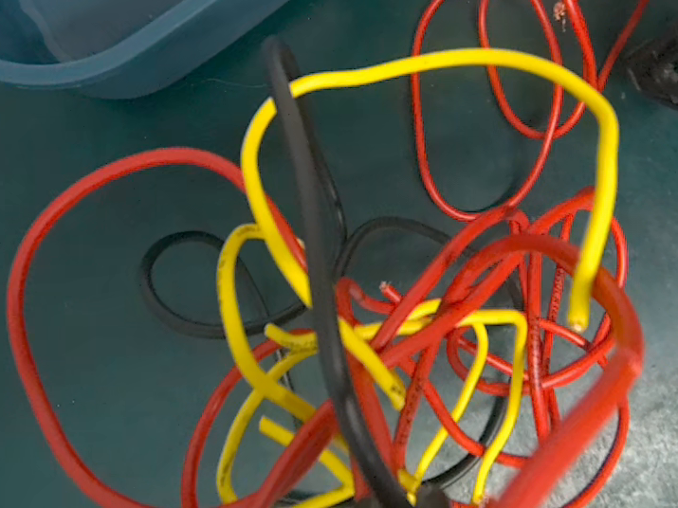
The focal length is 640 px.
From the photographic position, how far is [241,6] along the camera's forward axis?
0.20 metres

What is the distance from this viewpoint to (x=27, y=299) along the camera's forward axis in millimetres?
253

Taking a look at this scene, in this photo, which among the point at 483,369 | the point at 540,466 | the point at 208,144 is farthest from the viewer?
the point at 208,144

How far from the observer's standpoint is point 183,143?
251 millimetres

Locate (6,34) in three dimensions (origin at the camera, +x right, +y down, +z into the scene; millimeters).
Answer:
(-119, -75, 233)

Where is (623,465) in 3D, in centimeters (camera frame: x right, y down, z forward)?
(10.7, 7.3, 24.0)

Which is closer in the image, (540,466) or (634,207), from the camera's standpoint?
(540,466)

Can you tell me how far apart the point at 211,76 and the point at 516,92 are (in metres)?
0.12

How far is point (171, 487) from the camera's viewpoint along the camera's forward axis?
249 millimetres

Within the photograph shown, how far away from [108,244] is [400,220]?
112 mm

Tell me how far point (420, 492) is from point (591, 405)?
0.03 m

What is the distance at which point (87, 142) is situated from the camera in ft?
0.83

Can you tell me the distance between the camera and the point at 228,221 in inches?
9.84

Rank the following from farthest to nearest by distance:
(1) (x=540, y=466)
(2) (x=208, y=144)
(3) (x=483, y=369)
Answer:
(2) (x=208, y=144), (3) (x=483, y=369), (1) (x=540, y=466)

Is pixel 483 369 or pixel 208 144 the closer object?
pixel 483 369

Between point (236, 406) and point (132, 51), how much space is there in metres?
0.13

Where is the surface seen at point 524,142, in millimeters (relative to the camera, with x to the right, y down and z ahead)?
(74, -42, 244)

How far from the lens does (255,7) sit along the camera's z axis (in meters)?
0.22

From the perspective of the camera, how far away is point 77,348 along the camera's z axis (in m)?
0.25

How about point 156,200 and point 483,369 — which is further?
point 156,200

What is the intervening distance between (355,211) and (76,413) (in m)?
0.12

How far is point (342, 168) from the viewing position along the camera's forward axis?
0.25 m

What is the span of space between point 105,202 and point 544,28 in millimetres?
183
